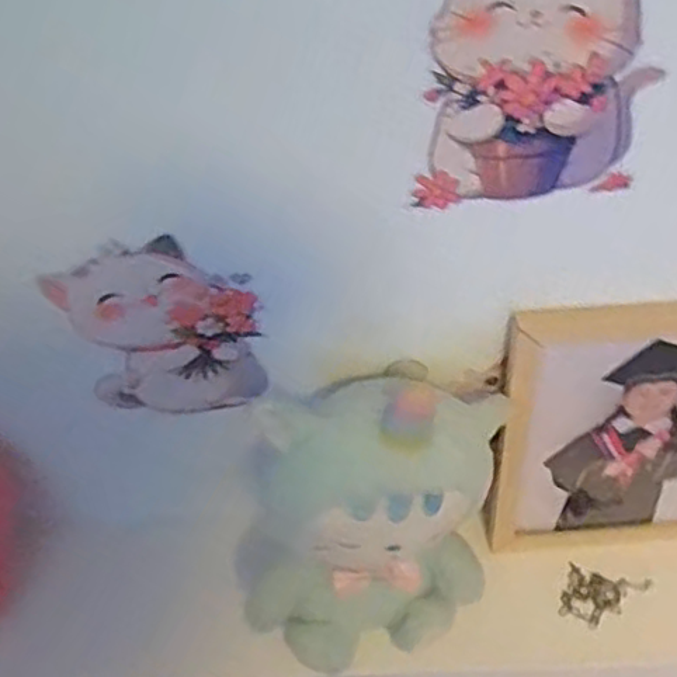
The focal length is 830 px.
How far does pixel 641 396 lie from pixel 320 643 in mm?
261

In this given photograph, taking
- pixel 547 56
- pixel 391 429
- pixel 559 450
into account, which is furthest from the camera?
pixel 559 450

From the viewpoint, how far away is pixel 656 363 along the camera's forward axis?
507 mm

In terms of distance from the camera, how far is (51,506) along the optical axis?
0.618m

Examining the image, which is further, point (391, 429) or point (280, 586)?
point (280, 586)

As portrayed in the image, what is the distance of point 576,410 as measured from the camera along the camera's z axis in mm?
534

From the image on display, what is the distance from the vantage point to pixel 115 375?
53.5cm

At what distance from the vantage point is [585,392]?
1.714 feet

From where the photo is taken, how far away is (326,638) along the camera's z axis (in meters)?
0.545

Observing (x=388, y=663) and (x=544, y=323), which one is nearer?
(x=544, y=323)

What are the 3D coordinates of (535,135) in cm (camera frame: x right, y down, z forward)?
(9.4, -9.6, 40.2)

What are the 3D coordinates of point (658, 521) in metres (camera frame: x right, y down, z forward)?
(0.235, 0.136, 0.615)

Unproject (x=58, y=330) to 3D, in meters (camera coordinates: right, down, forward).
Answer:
(-0.191, -0.005, 0.563)

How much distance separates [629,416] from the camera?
21.20 inches

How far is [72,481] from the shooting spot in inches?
24.56

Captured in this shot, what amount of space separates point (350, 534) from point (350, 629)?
0.101 meters

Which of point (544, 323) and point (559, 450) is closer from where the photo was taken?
point (544, 323)

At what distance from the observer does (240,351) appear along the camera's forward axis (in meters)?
0.515

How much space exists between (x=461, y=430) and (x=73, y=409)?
11.55 inches

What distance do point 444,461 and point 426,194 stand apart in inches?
5.94

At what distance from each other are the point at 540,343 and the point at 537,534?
0.193 metres

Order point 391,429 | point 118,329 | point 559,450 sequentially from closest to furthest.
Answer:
point 391,429
point 118,329
point 559,450

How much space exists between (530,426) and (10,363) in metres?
0.349
